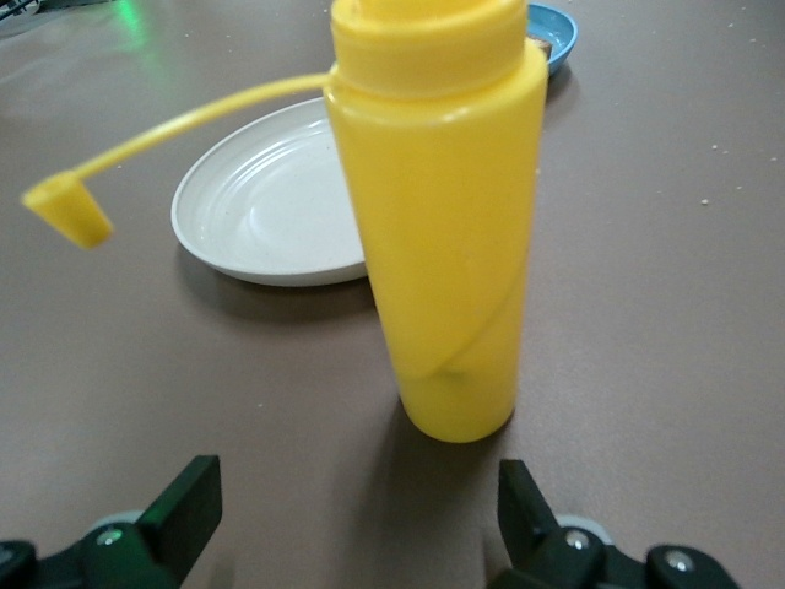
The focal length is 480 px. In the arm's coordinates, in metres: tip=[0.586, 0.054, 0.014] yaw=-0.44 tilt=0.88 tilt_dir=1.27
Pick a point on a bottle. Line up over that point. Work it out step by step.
Bottle: pixel (434, 91)
Going straight down, the gripper lands at: (373, 487)
Gap right in the image ≈ 0.037 m
Gap up in the image ≈ 0.014 m
Image right, in the arm's axes = (cos(yaw), sin(yaw)) = (cos(-0.44), sin(-0.44)) = (0.905, -0.426)
Image up, in the arm's axes = (-sin(yaw), cos(yaw)) = (0.426, 0.905)
Move = gap right * image right + gap up * image up = 0.037 * (0.905, -0.426) + 0.014 * (0.426, 0.905) = (0.039, -0.003) m
Goal = tip + move = (0.586, 0.054) + (0.039, -0.003) = (0.625, 0.051) m
Length of the move = sqrt(0.039^2 + (-0.003)^2) = 0.039 m
Lined up already (within 0.02 m)? 0.039 >= 0.02, so no
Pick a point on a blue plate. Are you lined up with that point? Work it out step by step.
Blue plate: pixel (552, 25)
Going straight down, the gripper lands at: (373, 487)
Gap right in the image ≈ 0.159 m
Gap up in the image ≈ 0.401 m
Image right, in the arm's axes = (cos(yaw), sin(yaw)) = (cos(-0.44), sin(-0.44)) = (0.905, -0.426)
Image up, in the arm's axes = (-sin(yaw), cos(yaw)) = (0.426, 0.905)
Move = gap right * image right + gap up * image up = 0.159 * (0.905, -0.426) + 0.401 * (0.426, 0.905) = (0.315, 0.295) m
Goal = tip + move = (0.586, 0.054) + (0.315, 0.295) = (0.901, 0.349) m
Length of the move = sqrt(0.315^2 + 0.295^2) = 0.432 m
Lined up (within 0.02 m)? 0.432 >= 0.02, so no
